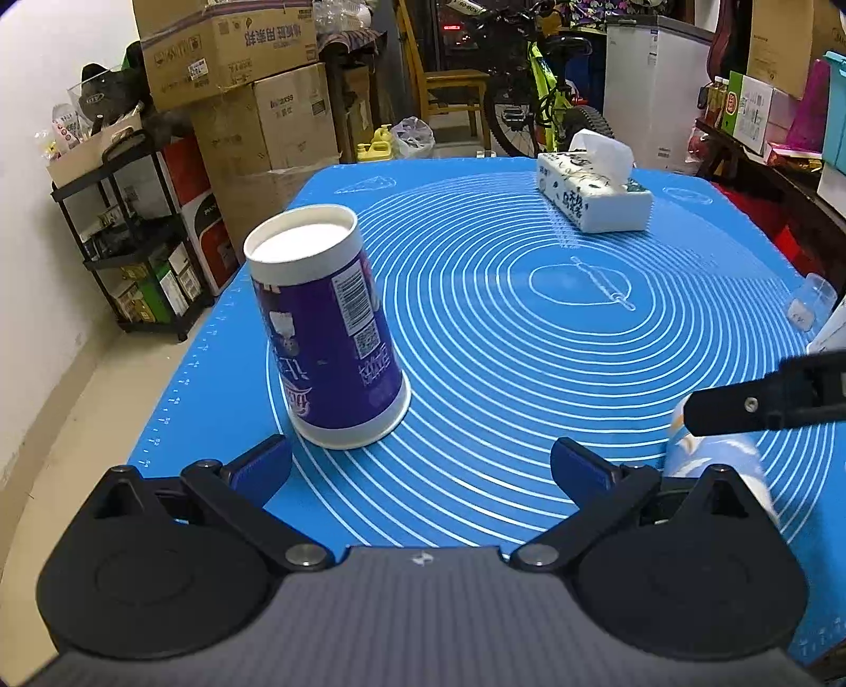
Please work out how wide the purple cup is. ~0.060 meters
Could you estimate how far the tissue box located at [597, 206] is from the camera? ~0.364 meters
